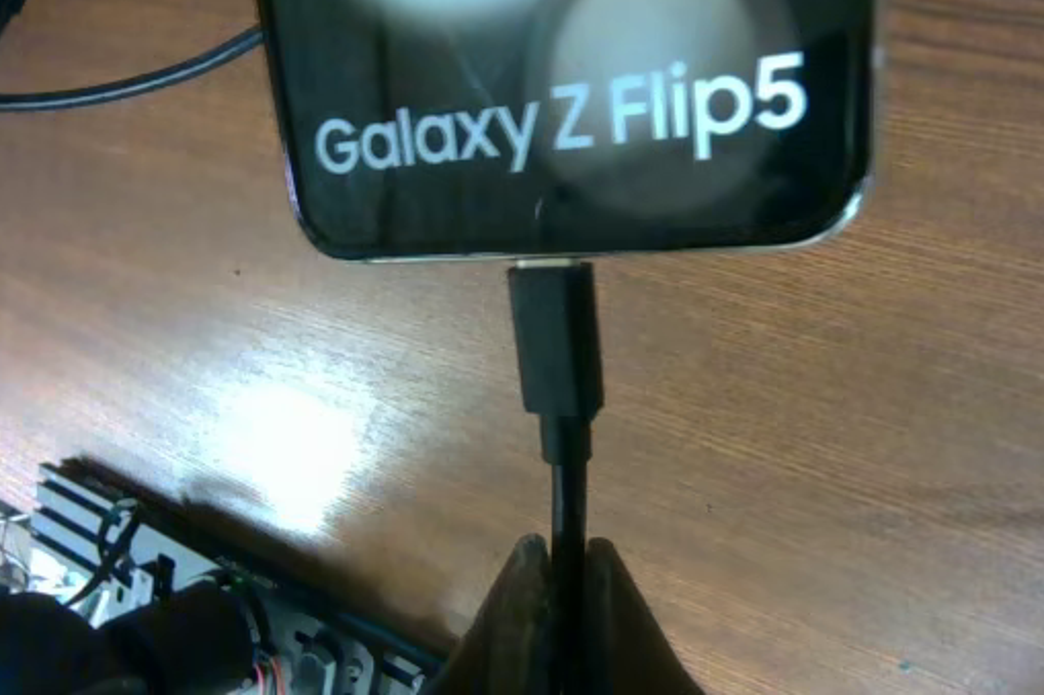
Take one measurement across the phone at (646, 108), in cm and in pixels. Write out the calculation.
True size ≈ 6.2 cm
Edge pixels: (277, 108), (872, 108)
Size in the image = 872 − 277 = 595 px
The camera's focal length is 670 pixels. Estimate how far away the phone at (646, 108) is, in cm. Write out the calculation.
Distance from the camera = focal length × true size / size in the image = 670 × 6.2 / 595 = 7.0 cm
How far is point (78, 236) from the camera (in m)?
0.465
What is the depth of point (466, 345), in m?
0.346
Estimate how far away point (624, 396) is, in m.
0.314
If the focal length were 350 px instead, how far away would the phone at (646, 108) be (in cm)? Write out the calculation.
Distance from the camera = focal length × true size / size in the image = 350 × 6.2 / 595 = 3.6 cm
